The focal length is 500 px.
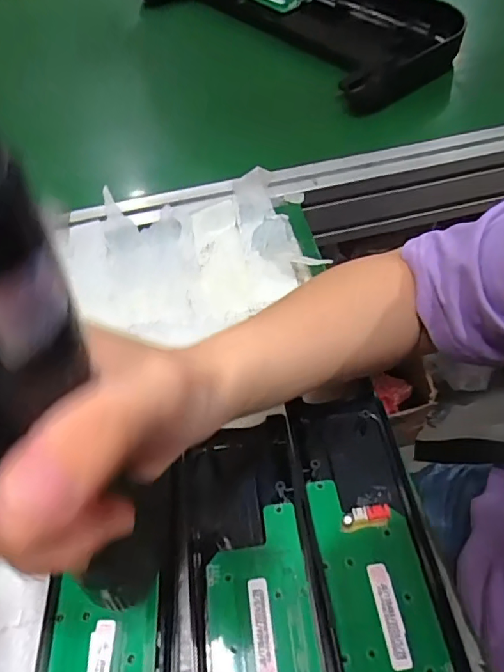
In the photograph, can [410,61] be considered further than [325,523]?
Yes

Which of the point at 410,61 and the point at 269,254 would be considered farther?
the point at 410,61

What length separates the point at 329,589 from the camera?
0.892ft

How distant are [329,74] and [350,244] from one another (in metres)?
0.267

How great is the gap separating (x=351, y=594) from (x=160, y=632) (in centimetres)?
10.5

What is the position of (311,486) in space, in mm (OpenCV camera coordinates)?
(36, 91, 303)

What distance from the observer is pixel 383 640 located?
25.4 centimetres

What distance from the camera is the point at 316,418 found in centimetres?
33.2

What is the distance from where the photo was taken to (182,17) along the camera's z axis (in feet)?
2.617

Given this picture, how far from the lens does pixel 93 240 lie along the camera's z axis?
0.445m

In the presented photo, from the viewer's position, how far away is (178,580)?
290 mm

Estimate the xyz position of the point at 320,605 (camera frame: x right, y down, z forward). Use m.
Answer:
(0.037, 0.144, 0.267)

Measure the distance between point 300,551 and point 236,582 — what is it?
0.129ft

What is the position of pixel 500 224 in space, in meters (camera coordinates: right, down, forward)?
(0.148, -0.066, 0.294)

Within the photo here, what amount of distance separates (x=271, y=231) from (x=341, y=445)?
0.214m

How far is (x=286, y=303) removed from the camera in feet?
0.979

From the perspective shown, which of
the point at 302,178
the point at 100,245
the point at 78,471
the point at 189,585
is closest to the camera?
the point at 78,471

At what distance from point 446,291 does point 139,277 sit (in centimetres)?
24.6

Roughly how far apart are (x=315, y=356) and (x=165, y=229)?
254mm

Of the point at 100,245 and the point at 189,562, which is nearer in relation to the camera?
the point at 189,562

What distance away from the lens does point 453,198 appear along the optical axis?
53.6 cm

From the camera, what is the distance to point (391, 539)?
0.283m

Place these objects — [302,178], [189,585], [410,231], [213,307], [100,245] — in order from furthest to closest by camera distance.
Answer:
1. [410,231]
2. [302,178]
3. [100,245]
4. [213,307]
5. [189,585]
